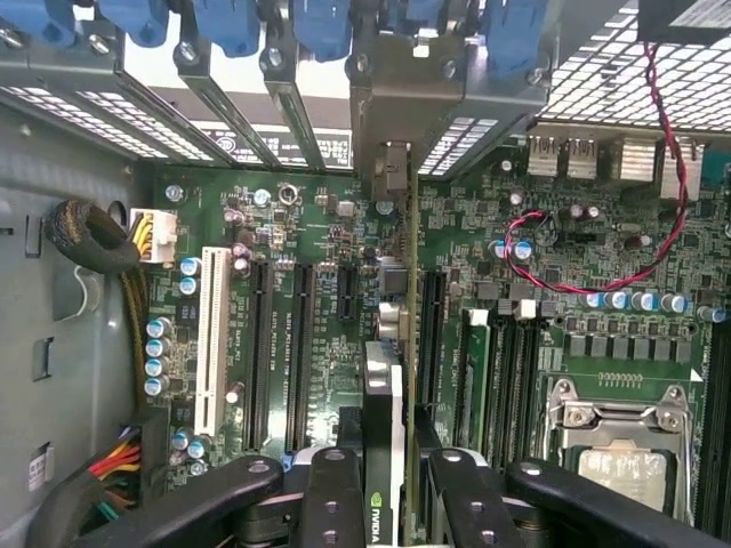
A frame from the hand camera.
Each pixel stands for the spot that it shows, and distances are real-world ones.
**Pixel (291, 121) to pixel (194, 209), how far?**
~9.6 centimeters

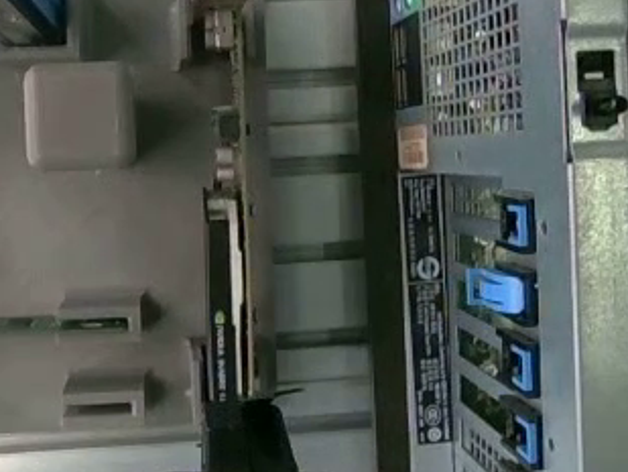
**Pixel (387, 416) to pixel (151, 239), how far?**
~13.2 centimeters

